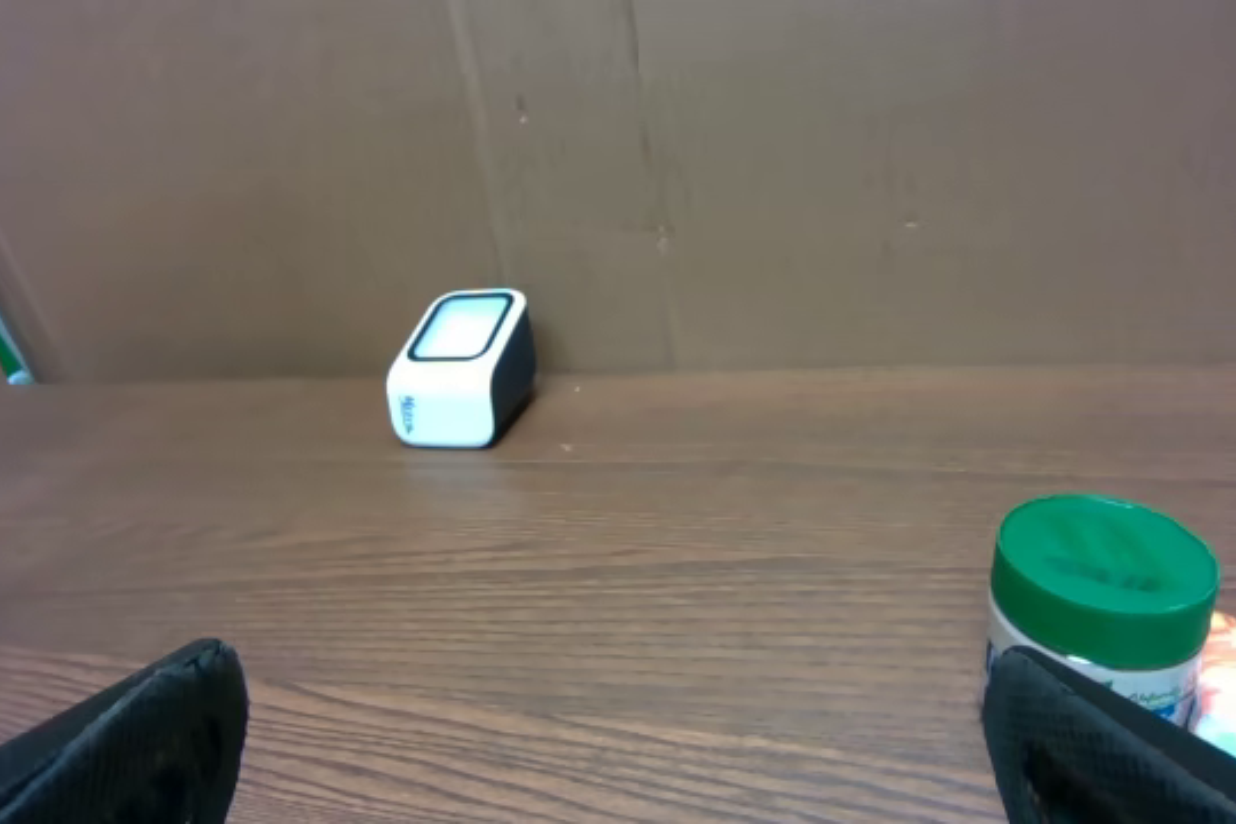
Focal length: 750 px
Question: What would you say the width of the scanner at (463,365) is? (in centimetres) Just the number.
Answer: 12

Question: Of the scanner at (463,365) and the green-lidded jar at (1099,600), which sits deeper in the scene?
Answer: scanner

